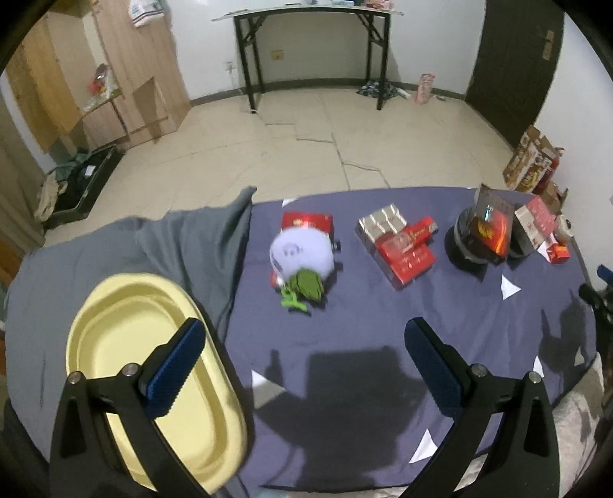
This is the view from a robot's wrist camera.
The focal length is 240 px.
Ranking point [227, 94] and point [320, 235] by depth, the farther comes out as point [227, 94].
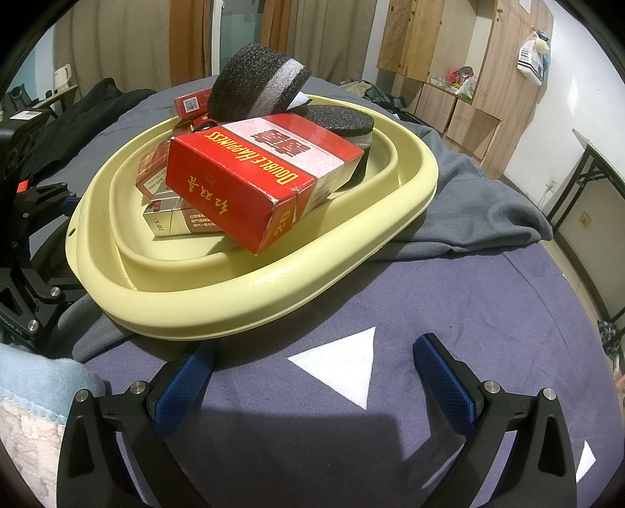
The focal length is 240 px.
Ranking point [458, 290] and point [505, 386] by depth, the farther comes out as point [458, 290].
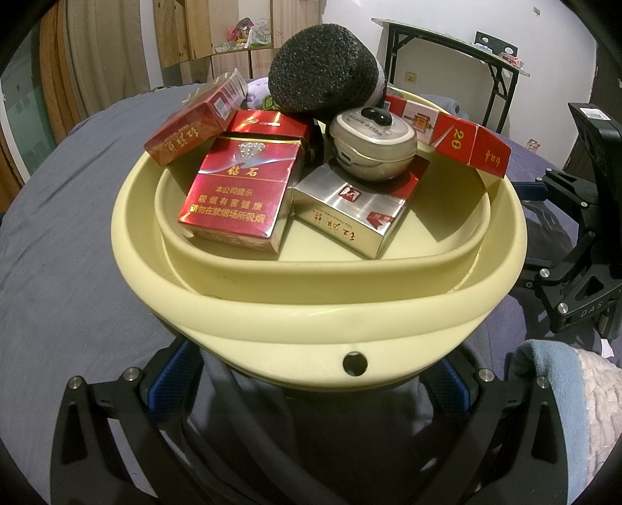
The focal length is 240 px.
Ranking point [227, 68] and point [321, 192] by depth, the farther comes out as point [227, 68].
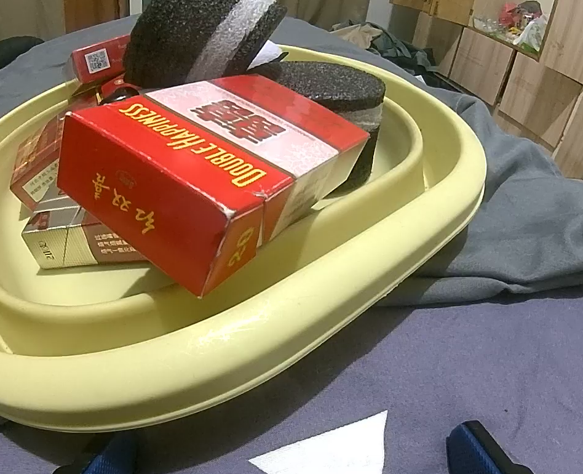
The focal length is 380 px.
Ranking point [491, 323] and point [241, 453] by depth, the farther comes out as point [491, 323].
